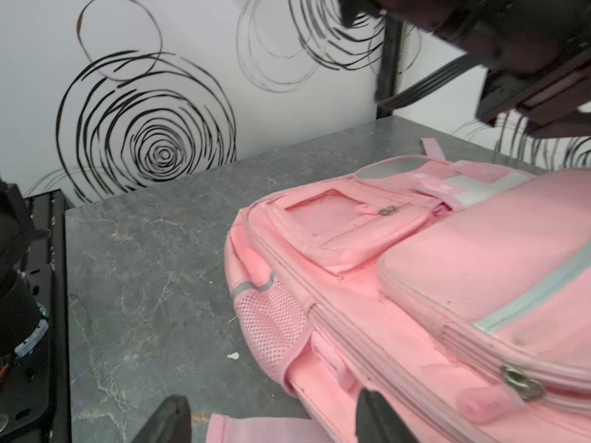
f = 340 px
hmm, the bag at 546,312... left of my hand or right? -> Right for the bag at 546,312.
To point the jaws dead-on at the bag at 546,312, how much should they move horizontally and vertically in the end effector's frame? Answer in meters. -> Move 0.138 m right and 0.028 m down.
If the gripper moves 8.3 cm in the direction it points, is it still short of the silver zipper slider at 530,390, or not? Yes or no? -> no
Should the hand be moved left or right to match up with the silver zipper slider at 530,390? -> Right, that's it.
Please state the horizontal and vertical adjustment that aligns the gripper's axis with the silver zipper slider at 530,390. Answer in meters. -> You'd move 0.114 m right and 0.043 m down.
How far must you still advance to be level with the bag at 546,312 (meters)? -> 0.065 m.
